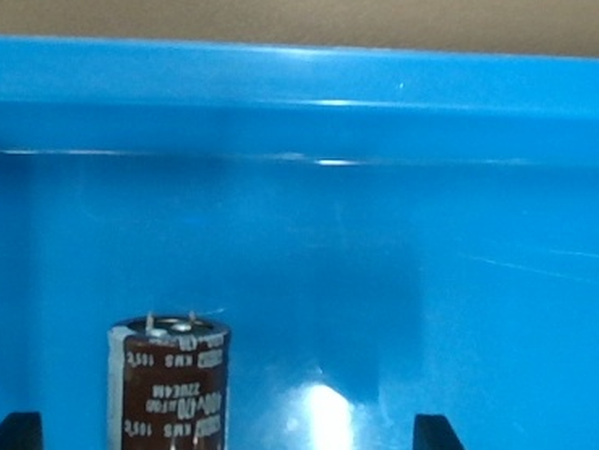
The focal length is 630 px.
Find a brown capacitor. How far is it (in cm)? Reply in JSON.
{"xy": [167, 363], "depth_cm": 14.6}
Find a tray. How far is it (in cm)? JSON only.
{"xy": [518, 246], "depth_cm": 17.8}
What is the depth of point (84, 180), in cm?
16.7
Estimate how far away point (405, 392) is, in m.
0.18
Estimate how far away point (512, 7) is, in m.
0.18
